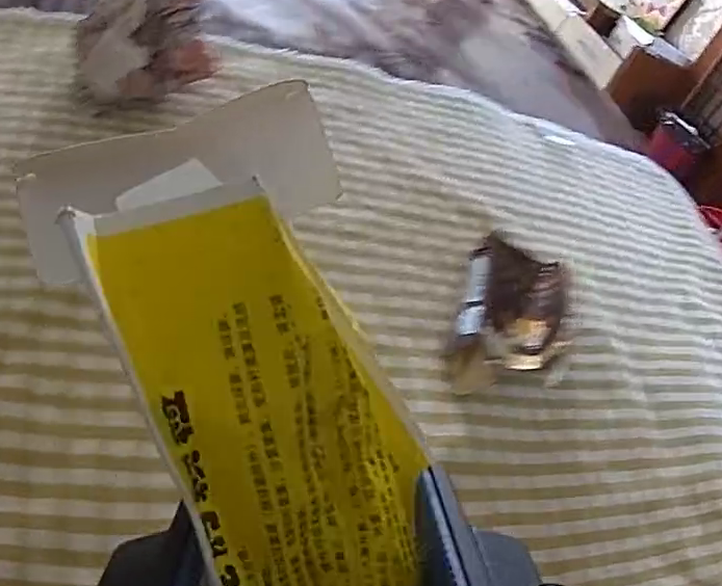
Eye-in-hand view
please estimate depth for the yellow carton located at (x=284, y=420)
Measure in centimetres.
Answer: ~9 cm.
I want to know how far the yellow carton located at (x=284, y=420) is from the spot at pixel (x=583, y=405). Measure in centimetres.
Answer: ~21 cm.
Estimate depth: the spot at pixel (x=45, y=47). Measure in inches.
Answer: ~11 in.
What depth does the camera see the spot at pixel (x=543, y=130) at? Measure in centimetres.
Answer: ~43 cm.
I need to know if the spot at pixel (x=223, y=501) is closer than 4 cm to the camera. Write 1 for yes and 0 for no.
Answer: 0
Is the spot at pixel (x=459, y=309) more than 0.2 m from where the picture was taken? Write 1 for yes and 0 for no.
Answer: 1
